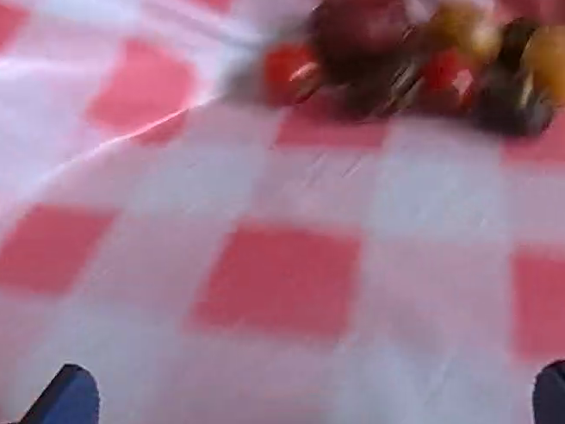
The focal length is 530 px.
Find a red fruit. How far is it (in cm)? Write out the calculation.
Location: (293, 75)
Edge pixels: (263, 77), (321, 69)
Size in the image = sqrt((321 - 263)^2 + (77 - 69)^2) = 59 px
True size: about 3.1 cm
Depth = focal length * true size / size in the image = 530 * 3.1 / 59 = 27.8 cm
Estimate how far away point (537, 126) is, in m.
0.24
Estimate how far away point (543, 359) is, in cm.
15.9
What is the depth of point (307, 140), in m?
0.27
